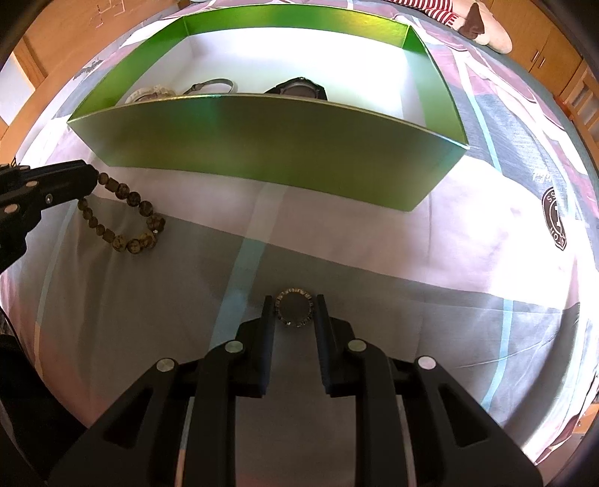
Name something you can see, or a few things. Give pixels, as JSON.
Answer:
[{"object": "brown bead bracelet", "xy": [124, 221]}, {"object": "small round ring", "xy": [294, 307]}]

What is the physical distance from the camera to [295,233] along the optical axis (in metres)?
0.140

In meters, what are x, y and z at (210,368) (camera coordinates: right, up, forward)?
(-0.028, -0.041, 0.065)

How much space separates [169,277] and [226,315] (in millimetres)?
45

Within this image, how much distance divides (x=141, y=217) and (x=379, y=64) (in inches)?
11.46

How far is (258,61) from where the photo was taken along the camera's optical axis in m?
0.200

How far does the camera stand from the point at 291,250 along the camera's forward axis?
5.39 inches

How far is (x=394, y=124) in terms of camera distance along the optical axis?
8.0 centimetres

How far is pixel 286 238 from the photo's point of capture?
13.9 centimetres

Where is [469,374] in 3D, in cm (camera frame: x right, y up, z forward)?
(12.4, -9.3, 10.9)

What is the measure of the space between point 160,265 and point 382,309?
0.469ft

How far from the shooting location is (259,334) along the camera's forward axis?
0.284ft

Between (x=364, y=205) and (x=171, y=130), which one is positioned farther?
(x=364, y=205)

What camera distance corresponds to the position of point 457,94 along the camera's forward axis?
199mm

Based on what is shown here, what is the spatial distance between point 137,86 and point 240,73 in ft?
0.378

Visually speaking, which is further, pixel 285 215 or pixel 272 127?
pixel 285 215

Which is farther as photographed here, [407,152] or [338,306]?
[338,306]

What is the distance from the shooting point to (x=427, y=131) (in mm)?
77
